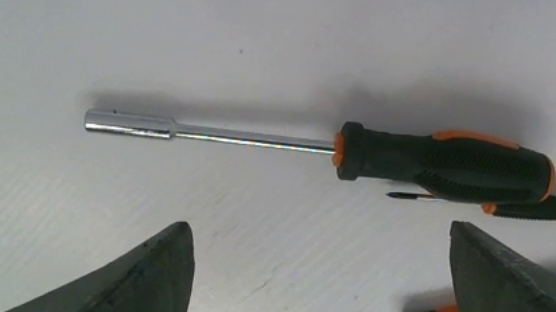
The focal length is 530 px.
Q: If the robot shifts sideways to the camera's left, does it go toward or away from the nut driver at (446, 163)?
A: Away from.
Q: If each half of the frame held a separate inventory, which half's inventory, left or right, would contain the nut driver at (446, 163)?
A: Right.
